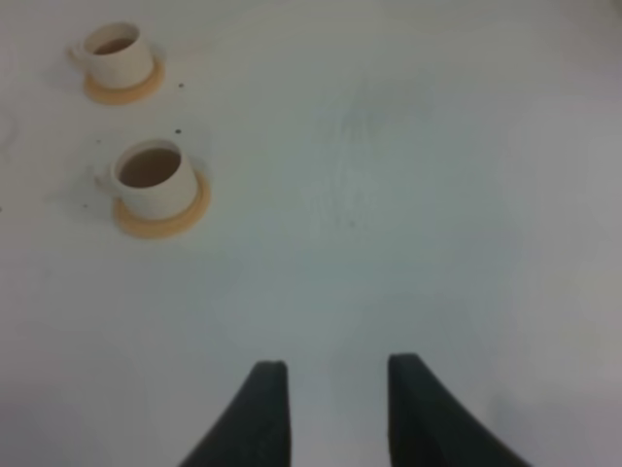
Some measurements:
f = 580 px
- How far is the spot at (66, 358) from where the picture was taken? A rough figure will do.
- Its depth is about 0.41 m.
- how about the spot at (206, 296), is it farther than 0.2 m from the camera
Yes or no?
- Yes
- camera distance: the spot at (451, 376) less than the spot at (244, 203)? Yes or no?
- Yes
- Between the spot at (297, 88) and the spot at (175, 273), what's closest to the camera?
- That's the spot at (175, 273).
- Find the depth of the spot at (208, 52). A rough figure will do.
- 0.61 m, roughly.
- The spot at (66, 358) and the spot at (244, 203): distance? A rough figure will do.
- Roughly 0.18 m in a straight line.
